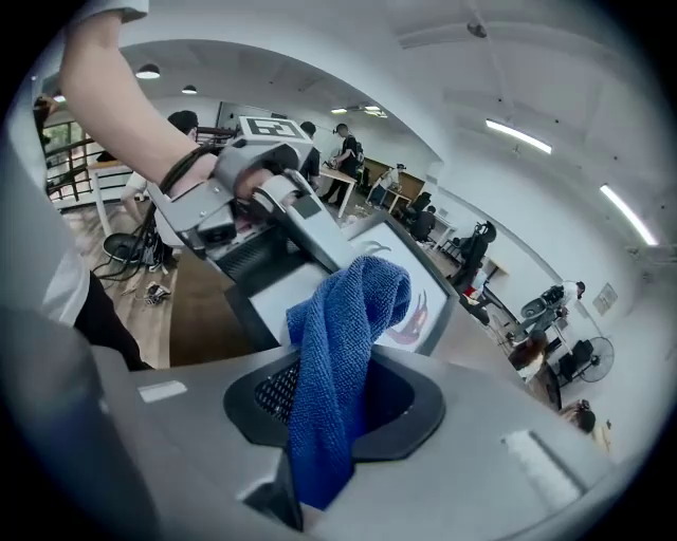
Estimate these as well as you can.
The photo places pixel [312, 327] at a depth of 7.2 centimeters.
In the real scene, the cloth near [342, 359] and pixel [312, 327] are separated by 2.0 centimeters, point to point.
Looking at the cloth near [342, 359] and pixel [379, 262], the camera sits closer to the cloth near [342, 359].
Pixel [362, 204] appears at a camera distance of 431.9 centimeters.
The Euclidean distance from pixel [416, 302] to pixel [362, 204] measures 454.1 centimeters.
Between pixel [416, 302] and pixel [420, 209], the object deeper in the scene is pixel [420, 209].
Of pixel [409, 260] and pixel [291, 236], the one in front from the camera's view is pixel [291, 236].
A straight line from pixel [420, 209] to pixel [409, 260] would be 461.1 centimeters long.
